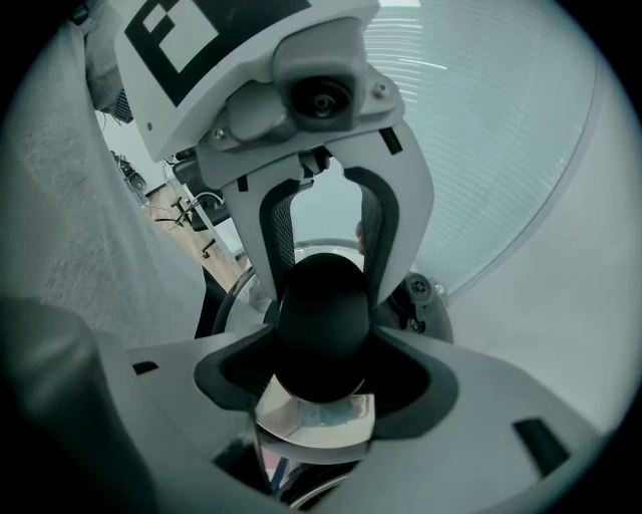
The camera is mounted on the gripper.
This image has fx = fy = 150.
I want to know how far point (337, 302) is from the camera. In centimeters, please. 8.6 centimeters
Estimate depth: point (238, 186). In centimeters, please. 8.3 centimeters
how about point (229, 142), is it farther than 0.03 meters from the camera yes
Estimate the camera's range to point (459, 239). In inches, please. 15.9 inches
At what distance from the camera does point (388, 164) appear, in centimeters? 6.8 centimeters
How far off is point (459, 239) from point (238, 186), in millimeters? 610 millimeters
